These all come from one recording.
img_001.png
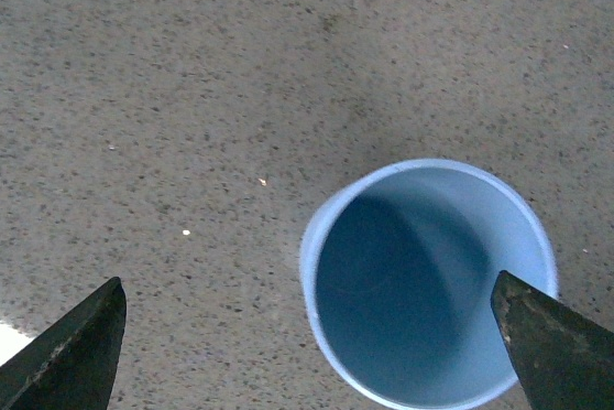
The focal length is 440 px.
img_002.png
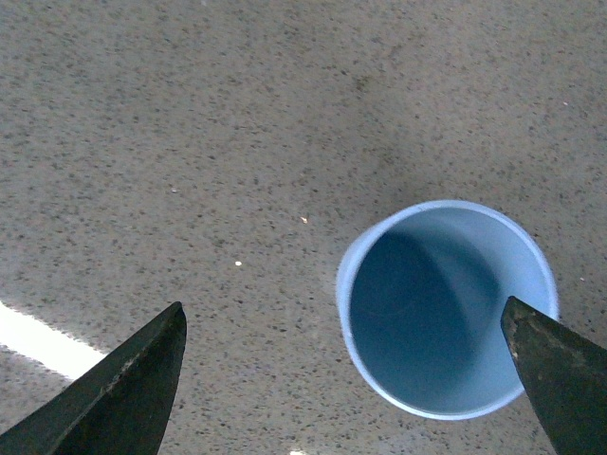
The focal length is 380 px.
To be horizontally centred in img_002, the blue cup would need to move left.
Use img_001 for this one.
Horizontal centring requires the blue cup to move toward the left.
